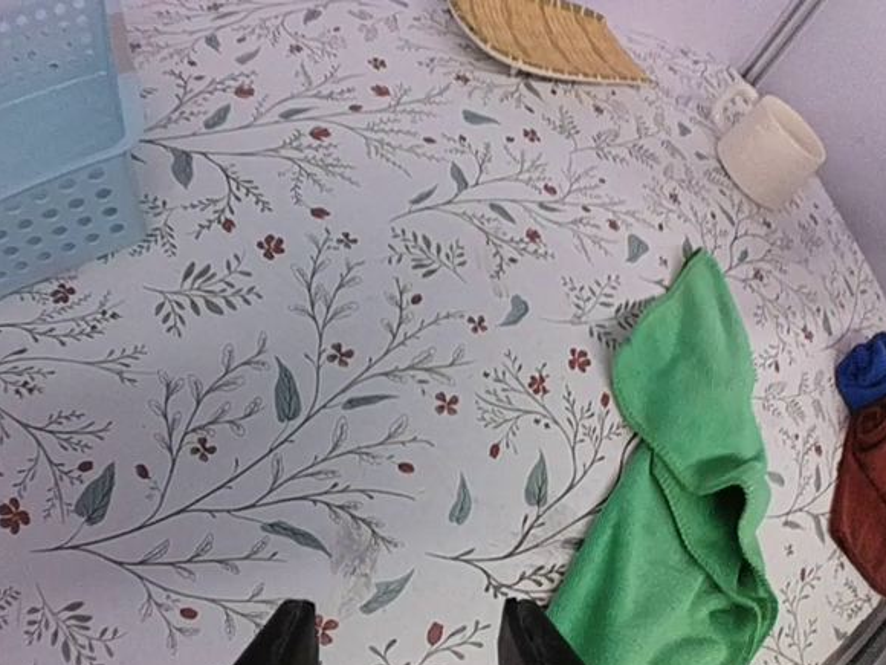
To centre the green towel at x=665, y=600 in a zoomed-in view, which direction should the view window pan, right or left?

Right

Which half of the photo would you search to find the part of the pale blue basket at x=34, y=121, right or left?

Left

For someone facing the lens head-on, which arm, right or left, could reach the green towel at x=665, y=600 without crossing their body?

Left

